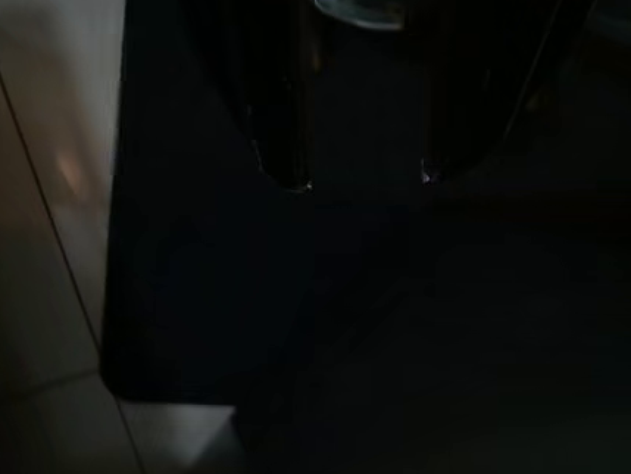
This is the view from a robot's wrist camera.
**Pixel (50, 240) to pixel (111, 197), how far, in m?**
Close to 0.079 m.

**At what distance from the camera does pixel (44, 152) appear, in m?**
It's roughly 0.607 m from the lens.

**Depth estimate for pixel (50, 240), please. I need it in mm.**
The depth is 621 mm.

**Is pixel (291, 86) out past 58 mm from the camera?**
yes

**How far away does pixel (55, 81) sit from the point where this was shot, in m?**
Maybe 0.599 m.

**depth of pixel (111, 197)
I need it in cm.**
Approximately 62.2 cm.

